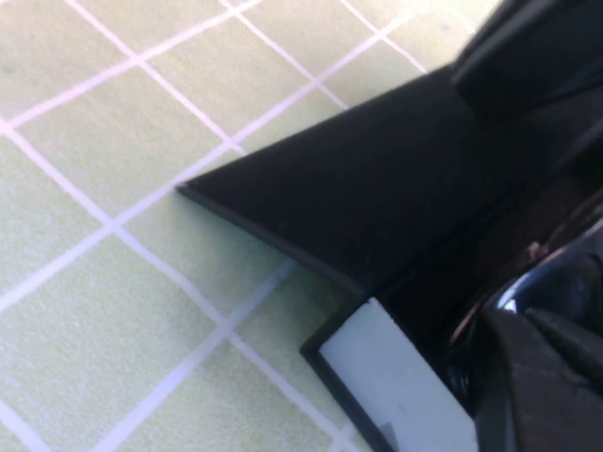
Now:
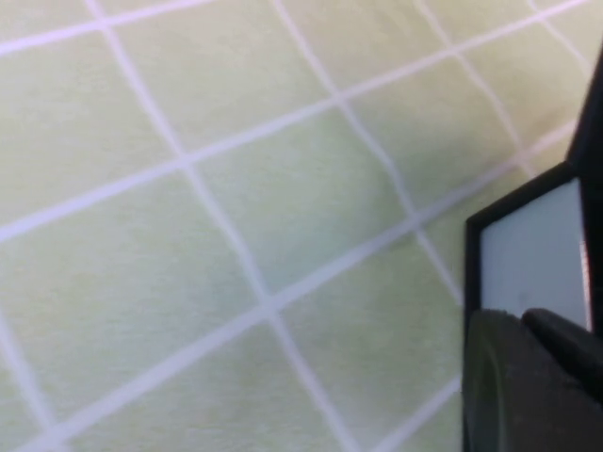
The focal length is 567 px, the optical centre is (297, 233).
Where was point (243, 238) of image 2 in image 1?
[22, 416]
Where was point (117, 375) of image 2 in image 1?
out of view
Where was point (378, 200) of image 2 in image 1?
[178, 320]
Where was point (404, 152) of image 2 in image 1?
[200, 259]
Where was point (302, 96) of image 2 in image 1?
[75, 234]
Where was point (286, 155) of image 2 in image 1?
[64, 304]
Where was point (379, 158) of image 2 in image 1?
[173, 275]
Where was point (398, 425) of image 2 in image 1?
out of view
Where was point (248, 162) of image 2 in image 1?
[17, 326]
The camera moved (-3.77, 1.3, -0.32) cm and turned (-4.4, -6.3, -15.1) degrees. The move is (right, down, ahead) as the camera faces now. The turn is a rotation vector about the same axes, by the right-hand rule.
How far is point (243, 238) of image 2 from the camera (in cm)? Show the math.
In image 1: (22, 416)
Lens distortion: small
Without the rotation = (22, 416) rotated by (4.4, 6.3, 15.1) degrees = (69, 297)
Shift in x = 69 − 243 = -174 px
Pixels from centre = 69 − 297 = -228 px
Depth = (focal length × move right − pixels from centre × move ahead) / shift = (567 × (-3.77) − (-228) × (-0.32)) / (-174) = (-2137.59 − 72.96) / (-174) = -2210.55 / (-174) = 12.7 cm
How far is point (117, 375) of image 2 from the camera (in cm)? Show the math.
In image 1: out of view, so can't triangulate
Depth by eye ≈ 11.0 cm
